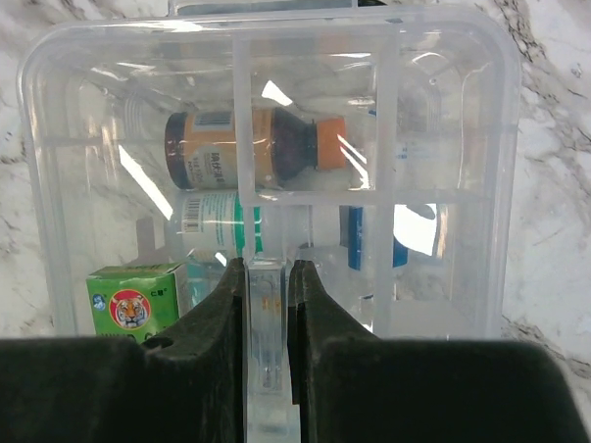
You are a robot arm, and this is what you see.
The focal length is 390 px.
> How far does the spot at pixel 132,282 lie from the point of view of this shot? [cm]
Somewhere near 13.5 cm.
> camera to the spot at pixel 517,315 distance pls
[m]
I'd say 0.262 m.
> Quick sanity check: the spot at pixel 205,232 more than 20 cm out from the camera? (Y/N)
N.
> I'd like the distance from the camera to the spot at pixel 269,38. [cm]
About 12.6 cm.
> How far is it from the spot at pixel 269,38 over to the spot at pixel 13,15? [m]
The distance is about 0.220 m.
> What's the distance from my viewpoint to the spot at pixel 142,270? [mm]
Looks like 141 mm.
